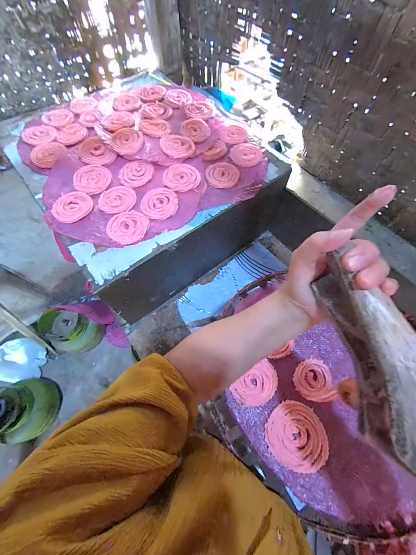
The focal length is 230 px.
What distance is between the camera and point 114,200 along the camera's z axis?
0.487m

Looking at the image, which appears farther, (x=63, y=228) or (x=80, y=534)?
(x=63, y=228)

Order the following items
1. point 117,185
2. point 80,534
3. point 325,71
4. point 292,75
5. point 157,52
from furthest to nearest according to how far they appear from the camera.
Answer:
point 157,52, point 292,75, point 325,71, point 117,185, point 80,534

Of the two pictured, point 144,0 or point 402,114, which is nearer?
point 402,114

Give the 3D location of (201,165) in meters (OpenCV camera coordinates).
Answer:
(-0.016, -0.263, 0.536)

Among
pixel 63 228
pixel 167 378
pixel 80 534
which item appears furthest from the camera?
pixel 63 228

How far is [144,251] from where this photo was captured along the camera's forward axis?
17.16 inches

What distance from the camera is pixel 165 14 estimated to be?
0.770 meters

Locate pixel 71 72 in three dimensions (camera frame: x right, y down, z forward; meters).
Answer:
(-0.479, -0.718, 0.795)

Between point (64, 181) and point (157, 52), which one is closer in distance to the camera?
point (64, 181)

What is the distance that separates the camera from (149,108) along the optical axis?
2.048 ft

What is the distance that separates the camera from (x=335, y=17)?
1.615 feet

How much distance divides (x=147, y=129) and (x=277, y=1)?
0.452 meters

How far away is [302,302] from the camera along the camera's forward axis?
0.783 ft

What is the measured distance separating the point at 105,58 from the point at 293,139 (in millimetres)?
735

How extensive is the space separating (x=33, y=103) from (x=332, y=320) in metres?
1.132

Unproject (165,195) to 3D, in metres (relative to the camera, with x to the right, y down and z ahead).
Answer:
(-0.092, -0.176, 0.491)

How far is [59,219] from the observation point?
0.452 m

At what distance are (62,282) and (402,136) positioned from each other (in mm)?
1586

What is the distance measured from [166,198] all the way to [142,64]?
2.624 feet

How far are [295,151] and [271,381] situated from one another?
780mm

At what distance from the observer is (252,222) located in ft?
2.186

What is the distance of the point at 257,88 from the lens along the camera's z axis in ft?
3.008
